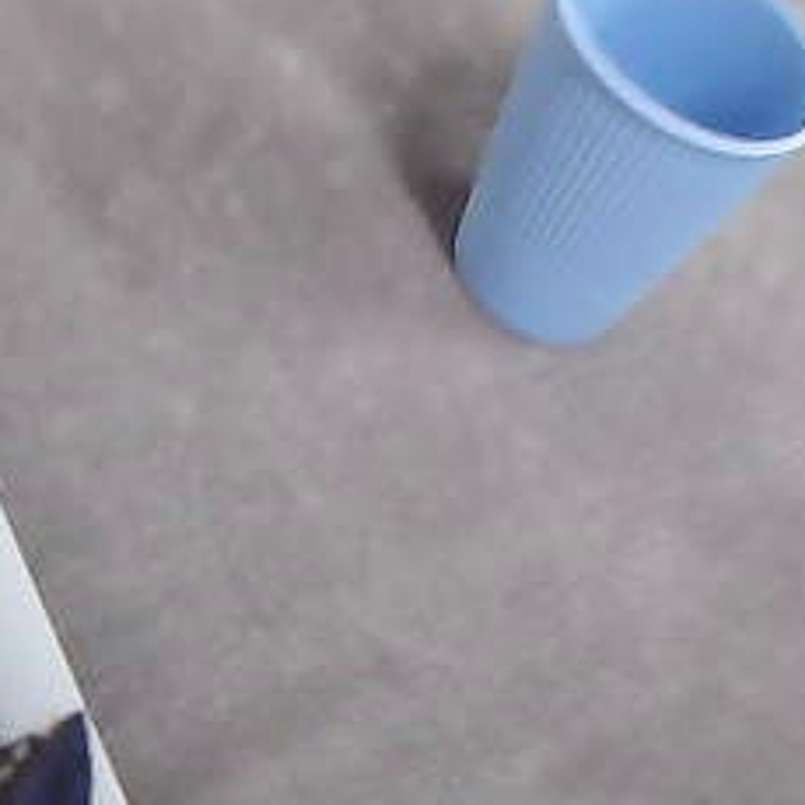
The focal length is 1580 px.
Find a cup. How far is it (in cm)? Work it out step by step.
Pixel: (712, 36)
Endpoints: (527, 47), (708, 228)
Size in pixels = √((708 − 527)² + (228 − 47)²) = 256 px
True size ≈ 6.7 cm
Depth = focal length × true size ÷ size in pixels = 1580 × 6.7 ÷ 256 = 41.4 cm
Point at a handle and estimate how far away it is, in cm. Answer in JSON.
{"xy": [19, 666], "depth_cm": 33.5}
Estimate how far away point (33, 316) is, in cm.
40.4
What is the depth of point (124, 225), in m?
0.433
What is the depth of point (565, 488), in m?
0.452
